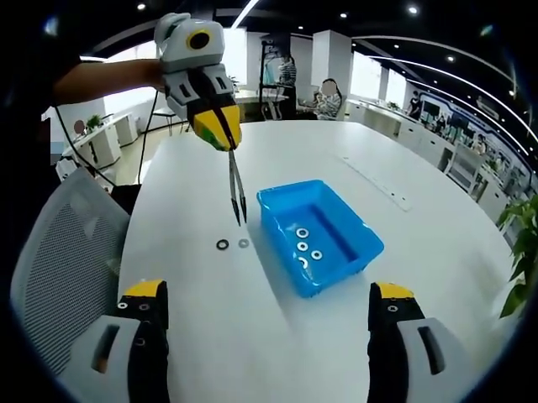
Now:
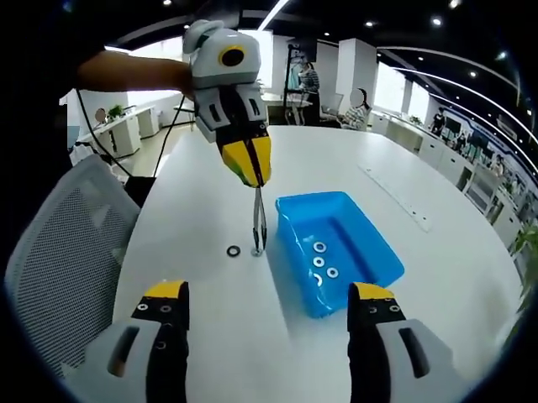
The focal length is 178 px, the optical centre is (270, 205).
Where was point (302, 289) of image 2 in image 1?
[289, 272]
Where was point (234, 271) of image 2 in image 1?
[224, 263]
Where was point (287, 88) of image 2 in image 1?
[263, 84]
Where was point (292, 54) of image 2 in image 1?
[265, 50]
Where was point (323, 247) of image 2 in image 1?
[305, 232]
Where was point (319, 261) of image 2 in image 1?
[302, 246]
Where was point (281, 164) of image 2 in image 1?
[260, 160]
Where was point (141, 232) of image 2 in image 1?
[133, 238]
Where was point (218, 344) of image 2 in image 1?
[219, 332]
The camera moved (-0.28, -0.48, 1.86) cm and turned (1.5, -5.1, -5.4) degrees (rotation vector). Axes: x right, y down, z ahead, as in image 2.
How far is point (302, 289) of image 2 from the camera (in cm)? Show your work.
Same point in image 1: (289, 272)
Lens distortion: too large to triangulate
Depth ≈ 19.1 cm
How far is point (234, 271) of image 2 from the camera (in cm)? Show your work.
Same point in image 1: (224, 263)
Lens distortion: small
Without the rotation = (224, 263) rotated by (-1.5, 5.1, 5.4) degrees = (235, 263)
Disparity in y = 263 - 271 = -8 px, too small to triangulate
Depth ≈ 21.5 cm
